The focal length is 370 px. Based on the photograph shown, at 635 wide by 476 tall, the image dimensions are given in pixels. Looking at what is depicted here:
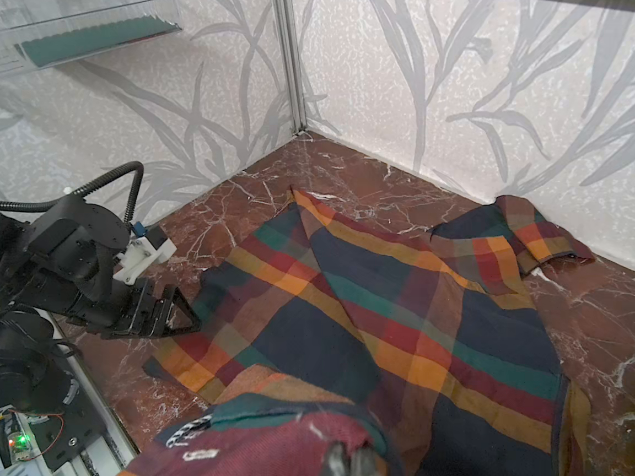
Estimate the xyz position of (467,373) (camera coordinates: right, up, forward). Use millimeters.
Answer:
(208, -176, 496)

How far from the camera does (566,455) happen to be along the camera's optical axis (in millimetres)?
406

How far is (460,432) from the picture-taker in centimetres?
43.4

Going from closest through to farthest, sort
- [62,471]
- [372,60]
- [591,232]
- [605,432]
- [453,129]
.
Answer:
[605,432] → [62,471] → [591,232] → [453,129] → [372,60]

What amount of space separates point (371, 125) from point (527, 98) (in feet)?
1.242

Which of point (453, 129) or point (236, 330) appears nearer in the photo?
point (236, 330)

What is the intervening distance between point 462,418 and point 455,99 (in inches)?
22.05

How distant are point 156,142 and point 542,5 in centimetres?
77.3

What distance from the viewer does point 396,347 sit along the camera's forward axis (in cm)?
52.9

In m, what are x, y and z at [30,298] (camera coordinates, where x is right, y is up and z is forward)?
(-0.303, -0.061, 0.419)

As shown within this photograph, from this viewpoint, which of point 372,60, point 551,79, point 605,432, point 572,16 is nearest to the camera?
point 605,432

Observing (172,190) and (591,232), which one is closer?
(591,232)

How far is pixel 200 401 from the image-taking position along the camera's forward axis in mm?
537

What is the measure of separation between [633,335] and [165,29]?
89.2 cm

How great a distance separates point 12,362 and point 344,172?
66.9 cm

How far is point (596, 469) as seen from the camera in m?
0.417

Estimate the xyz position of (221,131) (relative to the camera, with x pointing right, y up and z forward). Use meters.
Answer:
(-0.236, 0.247, 0.958)

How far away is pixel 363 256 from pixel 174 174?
0.512 m

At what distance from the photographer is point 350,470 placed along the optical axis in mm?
79

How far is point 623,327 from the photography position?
0.535 metres

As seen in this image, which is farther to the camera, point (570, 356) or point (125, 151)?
point (125, 151)

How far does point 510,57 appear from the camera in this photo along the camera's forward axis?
0.623 meters

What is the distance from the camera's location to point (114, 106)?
772mm
